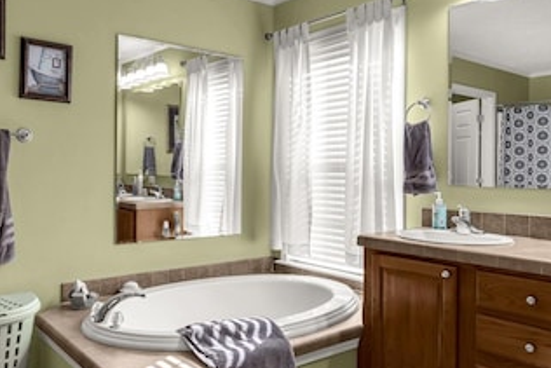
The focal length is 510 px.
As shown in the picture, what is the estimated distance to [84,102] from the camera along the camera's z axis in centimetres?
276

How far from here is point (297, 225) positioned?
3390mm

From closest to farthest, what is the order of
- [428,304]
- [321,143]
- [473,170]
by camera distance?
[428,304] → [473,170] → [321,143]

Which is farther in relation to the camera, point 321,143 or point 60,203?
point 321,143

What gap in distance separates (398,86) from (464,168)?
0.58 m

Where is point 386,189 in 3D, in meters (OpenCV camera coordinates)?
(0.61, 0.02, 2.87)

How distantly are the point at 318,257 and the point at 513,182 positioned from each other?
1.33 m

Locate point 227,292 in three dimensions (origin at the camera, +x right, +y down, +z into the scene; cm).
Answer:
(-30, 65, 310)

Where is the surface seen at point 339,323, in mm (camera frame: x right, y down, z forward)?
(295, 656, 2465)

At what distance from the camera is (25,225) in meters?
2.57

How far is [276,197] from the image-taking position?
11.5 feet

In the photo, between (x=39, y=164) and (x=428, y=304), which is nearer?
(x=428, y=304)

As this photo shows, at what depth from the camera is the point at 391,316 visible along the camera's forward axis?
2324 millimetres

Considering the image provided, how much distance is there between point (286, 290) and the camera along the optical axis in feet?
10.2

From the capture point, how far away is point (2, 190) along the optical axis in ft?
7.86

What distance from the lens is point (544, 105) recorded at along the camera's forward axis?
2.30 m

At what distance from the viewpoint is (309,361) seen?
2275 millimetres

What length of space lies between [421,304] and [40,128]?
2.04 meters

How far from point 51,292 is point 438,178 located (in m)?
2.12

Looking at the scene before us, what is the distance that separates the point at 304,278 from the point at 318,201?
1.68ft

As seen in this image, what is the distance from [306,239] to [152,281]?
1005 mm

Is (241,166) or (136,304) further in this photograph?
(241,166)

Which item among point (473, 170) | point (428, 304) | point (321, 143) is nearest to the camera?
point (428, 304)
